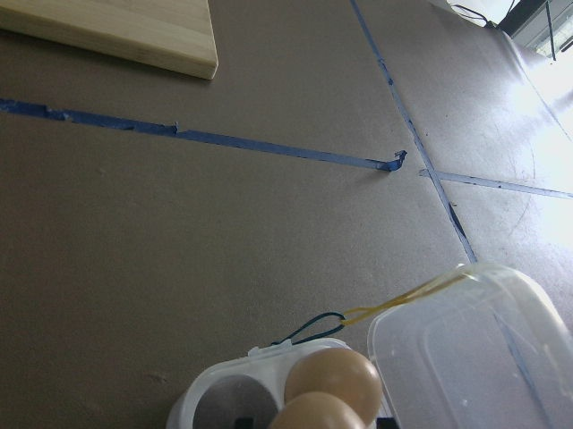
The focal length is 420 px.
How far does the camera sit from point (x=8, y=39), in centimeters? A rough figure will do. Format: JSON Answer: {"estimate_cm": 27}
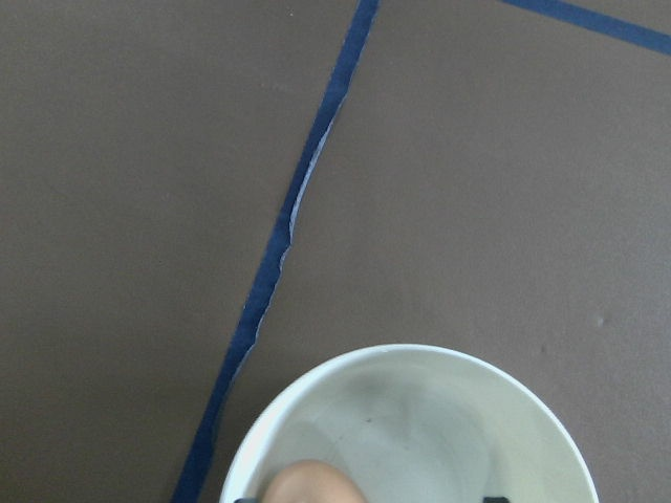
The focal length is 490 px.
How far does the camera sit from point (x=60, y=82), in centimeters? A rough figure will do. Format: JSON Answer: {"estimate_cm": 22}
